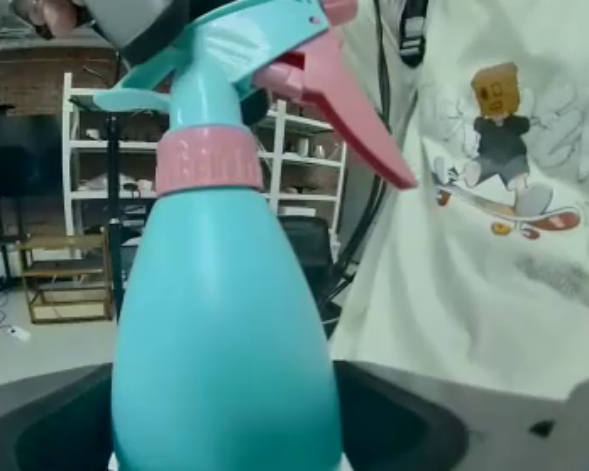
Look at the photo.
the depth at the surface at (149, 119)? Use feet. 7.3 ft
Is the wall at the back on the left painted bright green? No, it is reddish-brown brick.
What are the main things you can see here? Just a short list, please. Spray bottle, white printed shirt, white shelves, wooden rack, brick wall, black cables
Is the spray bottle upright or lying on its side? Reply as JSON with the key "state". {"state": "upright"}
